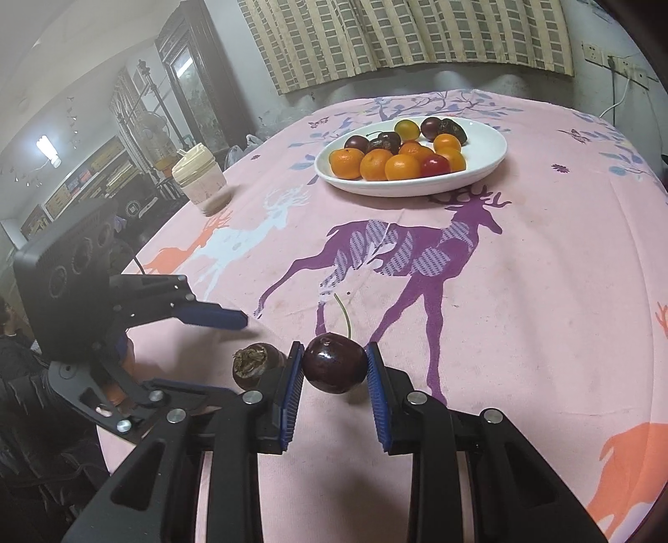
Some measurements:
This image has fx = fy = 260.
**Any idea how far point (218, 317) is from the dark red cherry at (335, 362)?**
11.1 cm.

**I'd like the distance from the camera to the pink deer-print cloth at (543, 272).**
14.5 cm.

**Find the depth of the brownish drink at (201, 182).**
37.2 cm.

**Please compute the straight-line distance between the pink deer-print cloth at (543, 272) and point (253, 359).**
21.8 cm.

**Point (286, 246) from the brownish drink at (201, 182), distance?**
24.5 cm.

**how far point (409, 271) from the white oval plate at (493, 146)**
22.4 cm.

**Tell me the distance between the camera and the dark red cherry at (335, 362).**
10.8 cm.

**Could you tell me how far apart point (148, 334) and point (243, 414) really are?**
27.8 cm.

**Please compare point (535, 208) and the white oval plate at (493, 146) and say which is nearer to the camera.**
Point (535, 208).

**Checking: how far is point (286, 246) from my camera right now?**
26.9 cm.

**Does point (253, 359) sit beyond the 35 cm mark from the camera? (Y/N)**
N.

